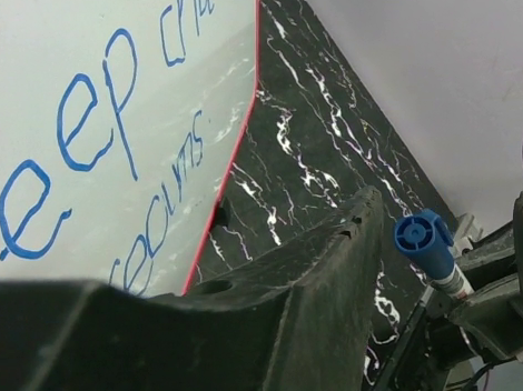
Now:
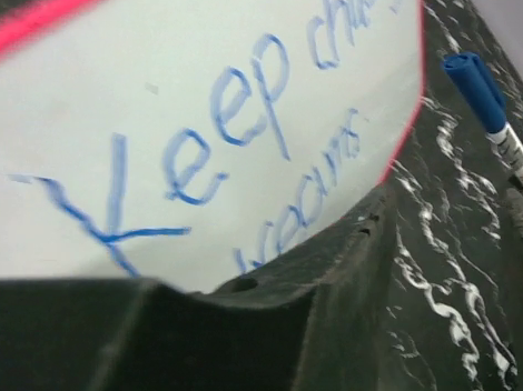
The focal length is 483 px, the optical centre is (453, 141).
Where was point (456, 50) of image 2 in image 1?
[283, 36]
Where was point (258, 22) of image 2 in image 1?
[106, 11]
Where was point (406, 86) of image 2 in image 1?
[244, 78]
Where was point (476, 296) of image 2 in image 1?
hidden
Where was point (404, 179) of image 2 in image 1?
[244, 183]
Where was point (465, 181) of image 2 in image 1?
[308, 179]
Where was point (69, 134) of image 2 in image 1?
out of view
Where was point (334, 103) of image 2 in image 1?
[181, 106]
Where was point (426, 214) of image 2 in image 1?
[271, 219]
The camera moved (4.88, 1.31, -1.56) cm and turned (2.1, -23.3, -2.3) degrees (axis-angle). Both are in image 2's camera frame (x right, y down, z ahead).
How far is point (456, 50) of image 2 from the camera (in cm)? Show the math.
Same point in image 1: (283, 36)
Lens distortion: small
Corrected for the turn = (283, 36) rotated by (-2.1, 23.3, 2.3) degrees = (490, 57)
Parallax in x = 490 − 456 = 34 px
Pixels from centre = 490 − 453 = 37 px
Depth = (focal length × move right − pixels from centre × move ahead) ÷ parallax = (483 × 4.88 − 37 × (-1.56)) ÷ 34 = (2357.04 − (-57.72)) ÷ 34 = 2414.76 ÷ 34 = 71.0 cm
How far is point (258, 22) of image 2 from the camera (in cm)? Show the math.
Same point in image 1: (106, 11)
Lens distortion: small
Corrected for the turn = (106, 11) rotated by (-2.1, 23.3, 2.3) degrees = (352, 42)
Parallax in x = 352 − 258 = 94 px
Pixels from centre = 352 − 453 = -101 px
Depth = (focal length × move right − pixels from centre × move ahead) ÷ parallax = (483 × 4.88 − (-101) × (-1.56)) ÷ 94 = (2357.04 − 157.56) ÷ 94 = 2199.48 ÷ 94 = 23.4 cm
